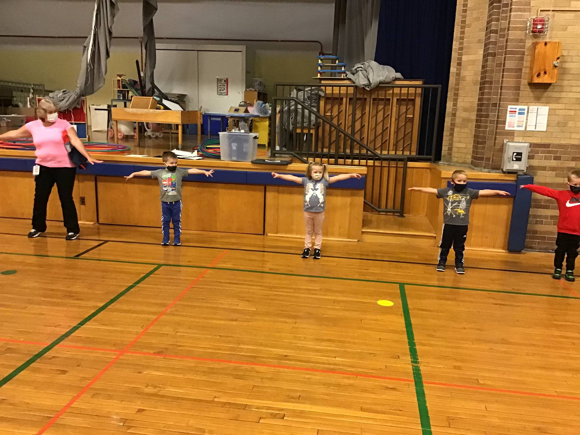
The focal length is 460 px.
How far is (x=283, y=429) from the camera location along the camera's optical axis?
229 cm

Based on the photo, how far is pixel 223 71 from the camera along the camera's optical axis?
39.4 ft

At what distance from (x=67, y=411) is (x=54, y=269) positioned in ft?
7.72

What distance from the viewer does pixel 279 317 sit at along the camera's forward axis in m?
3.57

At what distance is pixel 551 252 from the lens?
5.51m

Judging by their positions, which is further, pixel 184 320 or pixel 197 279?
pixel 197 279

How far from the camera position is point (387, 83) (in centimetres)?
647

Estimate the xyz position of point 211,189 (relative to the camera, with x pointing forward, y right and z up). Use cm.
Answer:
(577, -99, 35)

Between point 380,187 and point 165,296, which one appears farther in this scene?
point 380,187

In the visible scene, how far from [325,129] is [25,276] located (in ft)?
14.3

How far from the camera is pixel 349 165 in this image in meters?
5.84

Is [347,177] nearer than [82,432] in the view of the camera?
No

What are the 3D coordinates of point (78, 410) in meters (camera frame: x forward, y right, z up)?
(2.39, -1.10, -1.01)

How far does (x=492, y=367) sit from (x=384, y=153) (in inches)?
170

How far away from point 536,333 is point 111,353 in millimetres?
3062

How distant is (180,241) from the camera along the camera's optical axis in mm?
5391

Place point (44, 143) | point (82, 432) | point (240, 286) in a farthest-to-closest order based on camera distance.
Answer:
point (44, 143) → point (240, 286) → point (82, 432)

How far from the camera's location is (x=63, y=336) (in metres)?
3.15

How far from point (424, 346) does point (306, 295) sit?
1.15m

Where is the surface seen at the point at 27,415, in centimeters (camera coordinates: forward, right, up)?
(234, -134, -101)

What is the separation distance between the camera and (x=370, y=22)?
7125mm

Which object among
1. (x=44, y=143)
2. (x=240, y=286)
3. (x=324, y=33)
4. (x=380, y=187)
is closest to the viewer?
(x=240, y=286)

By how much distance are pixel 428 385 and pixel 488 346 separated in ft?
2.52
